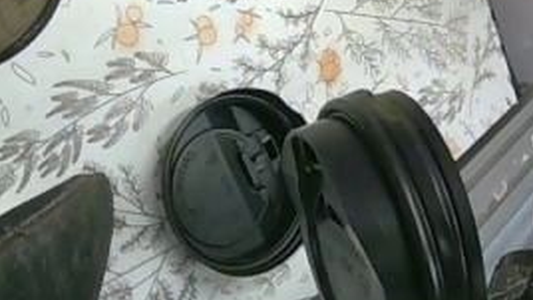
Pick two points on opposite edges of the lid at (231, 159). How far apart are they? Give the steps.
Physical size ≈ 9.0 cm
Opposite edges: (228, 273), (234, 90)
Size in pixels = √((234 - 228)² + (273 - 90)²) = 183 px
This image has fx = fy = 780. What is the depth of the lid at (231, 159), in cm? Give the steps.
Depth = focal length · physical size / size in pixels = 780 · 9.0 / 183 = 38.4 cm
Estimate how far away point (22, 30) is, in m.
0.230
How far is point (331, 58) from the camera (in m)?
0.469
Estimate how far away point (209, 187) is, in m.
0.384
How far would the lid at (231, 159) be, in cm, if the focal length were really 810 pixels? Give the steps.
Depth = focal length · physical size / size in pixels = 810 · 9.0 / 183 = 39.8 cm
